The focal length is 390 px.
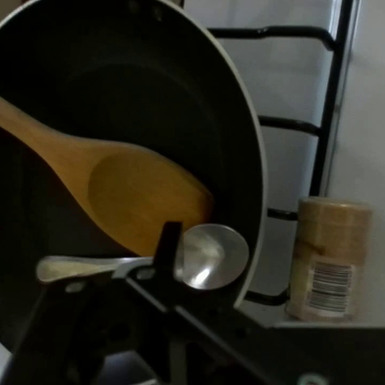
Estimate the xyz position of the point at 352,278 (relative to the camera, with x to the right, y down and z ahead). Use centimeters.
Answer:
(9.7, 5.2, 23.3)

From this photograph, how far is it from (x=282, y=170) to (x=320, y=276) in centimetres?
8.9

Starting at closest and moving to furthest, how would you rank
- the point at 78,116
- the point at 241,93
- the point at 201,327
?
the point at 201,327 → the point at 241,93 → the point at 78,116

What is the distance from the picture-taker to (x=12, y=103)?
31.5 centimetres

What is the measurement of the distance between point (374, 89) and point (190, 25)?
131mm

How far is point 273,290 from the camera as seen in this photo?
293 millimetres

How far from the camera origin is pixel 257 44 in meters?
0.300

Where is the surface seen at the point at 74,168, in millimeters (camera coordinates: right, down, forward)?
(-79, -16, 270)

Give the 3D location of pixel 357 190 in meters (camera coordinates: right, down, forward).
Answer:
(0.114, -0.002, 0.266)

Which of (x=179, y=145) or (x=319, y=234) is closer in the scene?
(x=319, y=234)

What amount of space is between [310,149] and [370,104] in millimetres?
50

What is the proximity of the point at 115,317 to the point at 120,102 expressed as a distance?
216mm

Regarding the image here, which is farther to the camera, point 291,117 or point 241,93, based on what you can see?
point 291,117

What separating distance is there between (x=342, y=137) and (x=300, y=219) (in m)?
0.071

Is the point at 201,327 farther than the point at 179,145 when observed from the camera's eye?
No

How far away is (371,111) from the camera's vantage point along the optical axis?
26.2 centimetres

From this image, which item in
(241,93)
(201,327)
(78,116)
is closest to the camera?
(201,327)

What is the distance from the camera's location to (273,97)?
11.68 inches

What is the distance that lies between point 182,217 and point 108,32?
0.143 metres

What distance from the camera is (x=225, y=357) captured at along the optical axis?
7.9 centimetres

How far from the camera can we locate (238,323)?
8.8cm

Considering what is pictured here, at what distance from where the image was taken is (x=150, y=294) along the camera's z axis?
0.352 feet

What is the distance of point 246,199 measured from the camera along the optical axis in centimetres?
23.6
